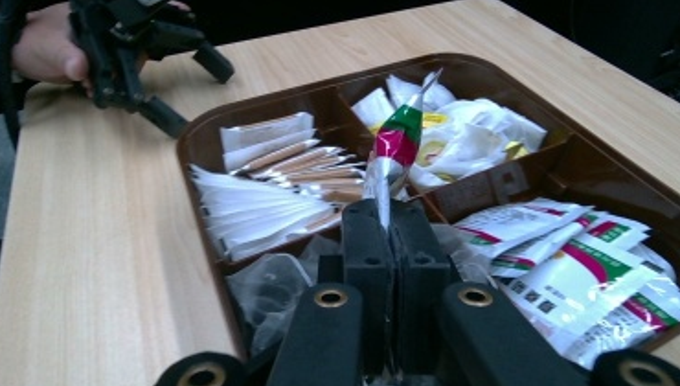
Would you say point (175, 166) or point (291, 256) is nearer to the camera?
point (291, 256)

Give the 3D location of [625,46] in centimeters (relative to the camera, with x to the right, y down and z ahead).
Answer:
(98.0, -50.1, 135.5)

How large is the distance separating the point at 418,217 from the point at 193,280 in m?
0.205

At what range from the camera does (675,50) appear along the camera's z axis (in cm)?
145.0

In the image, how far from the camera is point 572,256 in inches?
8.60

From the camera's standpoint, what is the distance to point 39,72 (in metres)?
0.361

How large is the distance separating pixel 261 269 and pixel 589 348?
0.162m

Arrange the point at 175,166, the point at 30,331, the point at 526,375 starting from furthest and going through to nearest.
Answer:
the point at 175,166 → the point at 30,331 → the point at 526,375

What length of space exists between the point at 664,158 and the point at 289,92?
1.068 ft

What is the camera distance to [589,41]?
138.2 centimetres

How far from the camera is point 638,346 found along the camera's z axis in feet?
0.603

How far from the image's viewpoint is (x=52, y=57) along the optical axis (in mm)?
343

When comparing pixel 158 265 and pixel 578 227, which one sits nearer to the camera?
pixel 578 227

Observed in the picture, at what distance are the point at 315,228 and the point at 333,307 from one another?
6.15 inches

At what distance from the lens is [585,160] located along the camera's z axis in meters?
0.270

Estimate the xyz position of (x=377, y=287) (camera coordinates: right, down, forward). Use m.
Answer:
(0.007, 0.019, 0.078)

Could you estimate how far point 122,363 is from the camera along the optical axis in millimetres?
224

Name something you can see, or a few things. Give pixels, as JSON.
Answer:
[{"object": "sachet", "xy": [397, 144]}]
